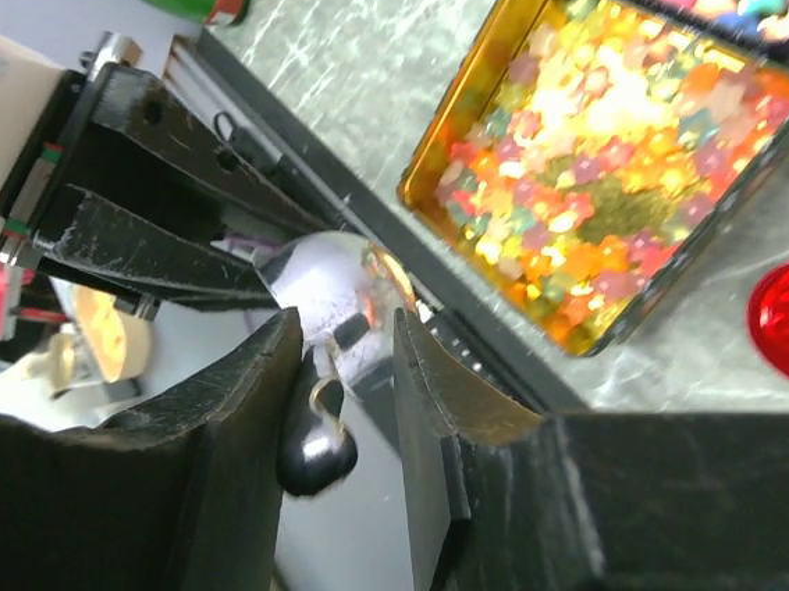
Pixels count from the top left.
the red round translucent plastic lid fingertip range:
9.7 inches
